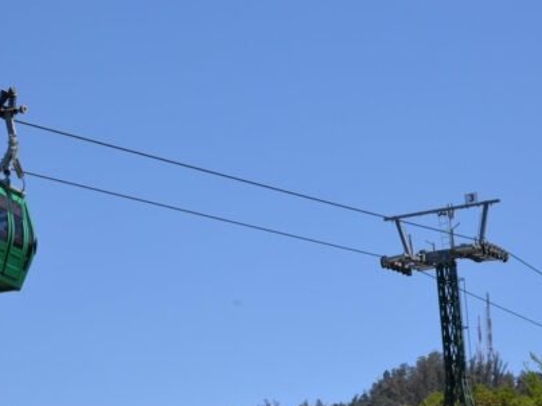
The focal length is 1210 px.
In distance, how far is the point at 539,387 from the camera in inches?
2801

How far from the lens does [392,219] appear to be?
37.8 metres

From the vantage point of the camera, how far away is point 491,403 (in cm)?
6463

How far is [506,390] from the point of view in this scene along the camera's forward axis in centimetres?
7070

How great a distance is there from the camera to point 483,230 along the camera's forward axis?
123 ft

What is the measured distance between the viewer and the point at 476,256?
37369mm

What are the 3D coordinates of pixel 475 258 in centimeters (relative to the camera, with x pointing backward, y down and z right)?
(-3749, 173, 632)

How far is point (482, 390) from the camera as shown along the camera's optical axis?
66.8 meters

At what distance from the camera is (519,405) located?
6619 centimetres

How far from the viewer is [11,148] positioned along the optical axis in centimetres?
1766
